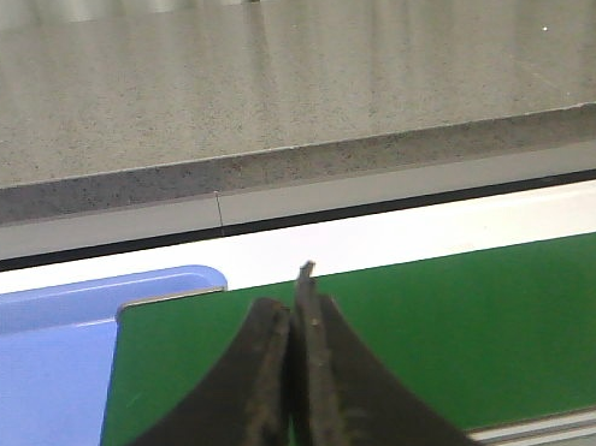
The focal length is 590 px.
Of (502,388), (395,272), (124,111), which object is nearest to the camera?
(502,388)

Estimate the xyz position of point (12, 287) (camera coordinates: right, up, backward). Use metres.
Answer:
(-0.269, -0.061, -0.564)

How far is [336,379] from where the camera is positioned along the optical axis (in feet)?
0.266

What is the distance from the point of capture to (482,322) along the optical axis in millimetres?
390

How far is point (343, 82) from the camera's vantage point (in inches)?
27.09

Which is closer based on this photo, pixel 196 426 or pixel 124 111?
pixel 196 426

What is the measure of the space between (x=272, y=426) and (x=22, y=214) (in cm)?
55.6

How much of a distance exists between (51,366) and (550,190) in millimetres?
513

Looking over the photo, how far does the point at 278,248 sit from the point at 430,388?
26.5cm

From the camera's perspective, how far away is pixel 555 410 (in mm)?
333

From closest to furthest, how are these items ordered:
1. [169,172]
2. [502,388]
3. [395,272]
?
[502,388] → [395,272] → [169,172]

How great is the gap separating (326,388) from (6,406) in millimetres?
444

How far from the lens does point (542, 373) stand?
1.161ft

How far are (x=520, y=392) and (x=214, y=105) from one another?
1.479 ft

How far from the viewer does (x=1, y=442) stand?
0.421 m

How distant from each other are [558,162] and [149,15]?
71.2cm

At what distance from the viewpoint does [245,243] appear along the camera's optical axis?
1.961ft

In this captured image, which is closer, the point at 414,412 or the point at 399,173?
the point at 414,412

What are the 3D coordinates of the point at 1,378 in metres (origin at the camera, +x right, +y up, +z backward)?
(-0.232, -0.121, -0.472)

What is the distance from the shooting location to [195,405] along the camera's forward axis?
74 millimetres

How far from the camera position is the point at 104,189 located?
559 millimetres

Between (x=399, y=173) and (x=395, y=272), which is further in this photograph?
(x=399, y=173)

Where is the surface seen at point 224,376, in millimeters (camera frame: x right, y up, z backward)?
(-10, -21, -82)
